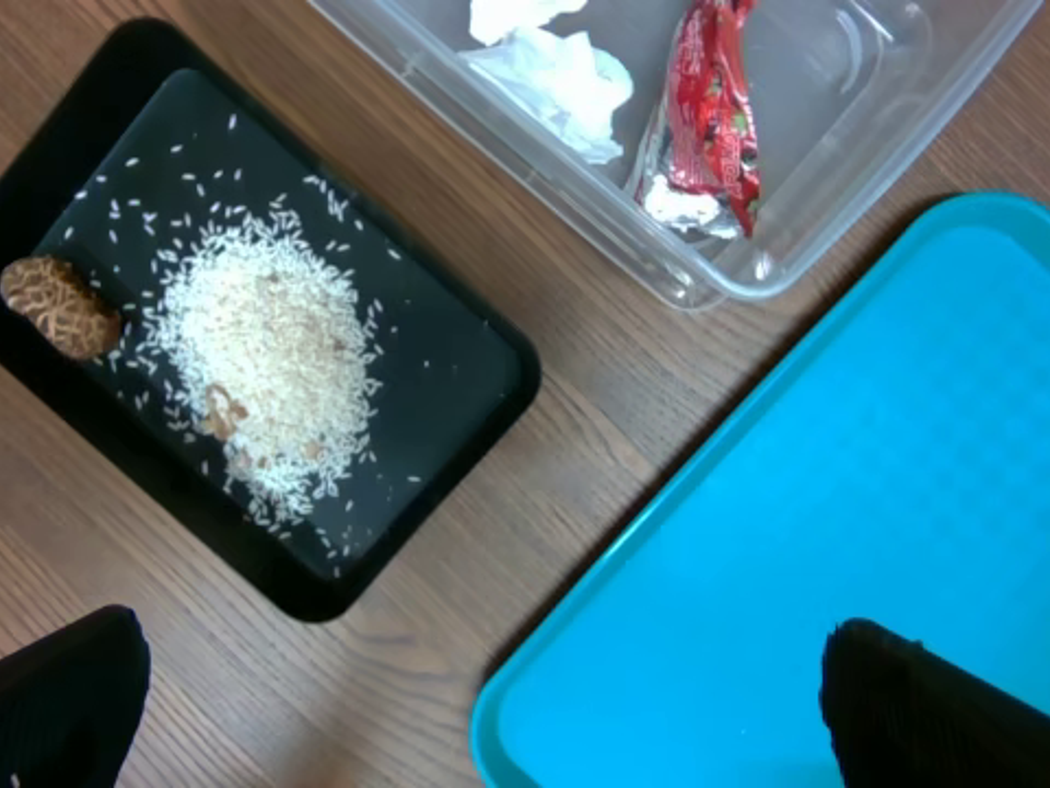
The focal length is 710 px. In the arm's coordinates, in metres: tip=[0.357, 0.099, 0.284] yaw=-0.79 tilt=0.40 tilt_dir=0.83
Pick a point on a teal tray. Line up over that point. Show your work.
Teal tray: at (930, 491)
Spot straight below the gripper: (500, 428)
Gap right in the picture ≈ 0.230 m
Gap up in the picture ≈ -0.032 m
Picture right, in the arm's axes = (cos(yaw), sin(yaw)) = (cos(-0.79), sin(-0.79)) = (0.704, -0.710)
Picture up, in the arm's axes = (-sin(yaw), cos(yaw)) = (0.710, 0.704)
Move = gap right × picture right + gap up × picture up = 0.230 × (0.704, -0.710) + (-0.032) × (0.710, 0.704) = (0.139, -0.186) m
New position = tip + move = (0.357, 0.099) + (0.139, -0.186) = (0.496, -0.087) m
Distance to move = √(0.139² + (-0.186)²) = 0.232 m
Lined up before moving (within 0.02 m)? 0.232 ≥ 0.02, so no
